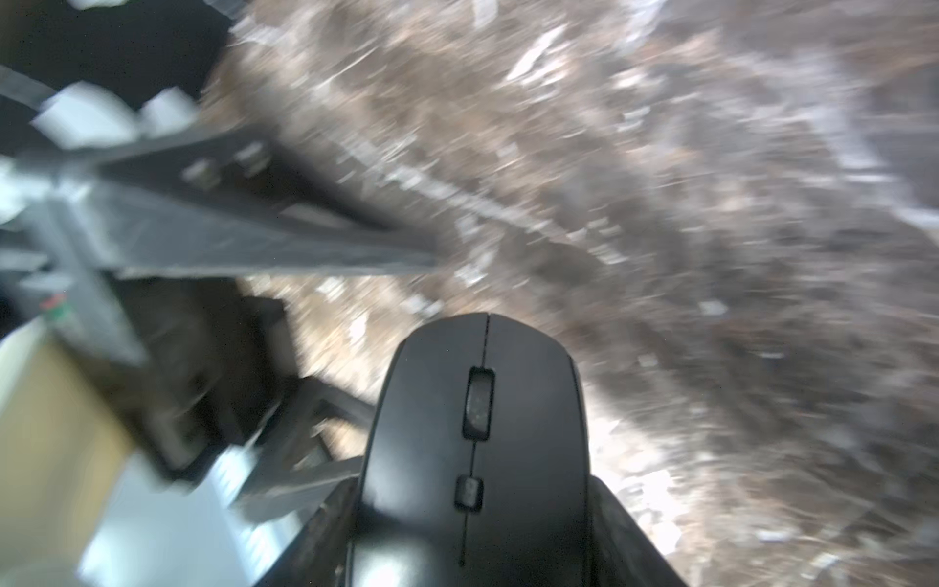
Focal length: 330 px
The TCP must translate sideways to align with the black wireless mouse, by 0.1 inches to the right.
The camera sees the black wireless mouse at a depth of 3.3 inches.
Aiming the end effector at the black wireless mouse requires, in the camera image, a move up.
